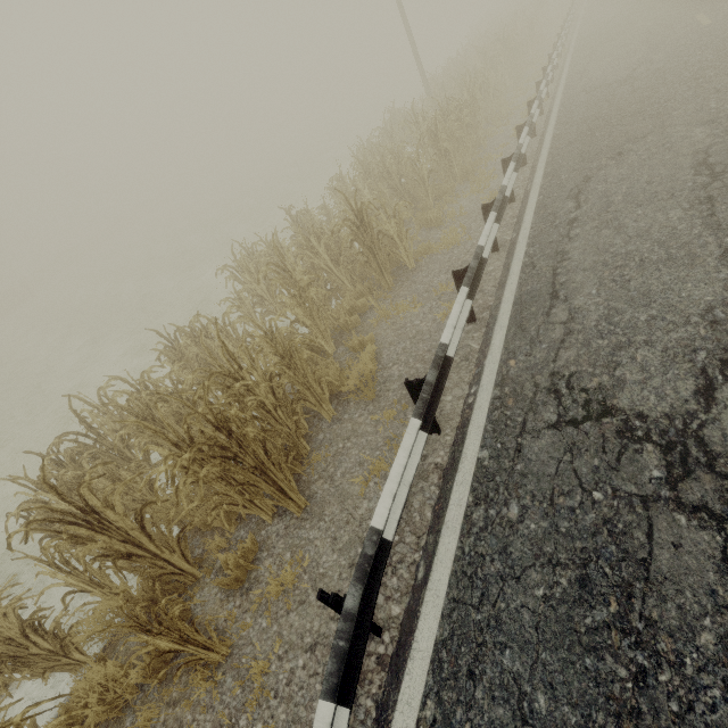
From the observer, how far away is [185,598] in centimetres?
407

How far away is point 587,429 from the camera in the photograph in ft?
11.0

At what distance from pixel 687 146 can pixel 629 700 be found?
7.82 m

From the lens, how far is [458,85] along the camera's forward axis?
13.2 metres

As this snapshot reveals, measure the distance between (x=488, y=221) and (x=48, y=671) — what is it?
7.82 metres

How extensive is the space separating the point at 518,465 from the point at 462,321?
175 cm

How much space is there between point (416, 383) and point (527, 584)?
6.10ft

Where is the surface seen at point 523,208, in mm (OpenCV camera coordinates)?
(3142, -3053, 7156)

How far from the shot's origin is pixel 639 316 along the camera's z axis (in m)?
3.99

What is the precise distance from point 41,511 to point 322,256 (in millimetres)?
6266

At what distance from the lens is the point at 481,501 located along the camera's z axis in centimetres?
332

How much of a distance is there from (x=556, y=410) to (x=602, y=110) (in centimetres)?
935

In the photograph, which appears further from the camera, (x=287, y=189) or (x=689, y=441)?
(x=287, y=189)

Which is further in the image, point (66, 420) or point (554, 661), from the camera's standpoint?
point (66, 420)

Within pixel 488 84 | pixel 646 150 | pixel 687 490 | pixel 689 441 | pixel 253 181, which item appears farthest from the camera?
pixel 253 181

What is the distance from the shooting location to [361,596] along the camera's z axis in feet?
7.87

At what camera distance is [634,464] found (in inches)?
116

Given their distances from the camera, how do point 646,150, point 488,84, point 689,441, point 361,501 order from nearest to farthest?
point 689,441 < point 361,501 < point 646,150 < point 488,84

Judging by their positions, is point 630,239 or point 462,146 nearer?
point 630,239

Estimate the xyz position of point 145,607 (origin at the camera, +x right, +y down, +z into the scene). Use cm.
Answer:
(-239, 266, 397)

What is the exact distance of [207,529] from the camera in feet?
15.2

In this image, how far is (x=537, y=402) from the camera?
3.80 metres
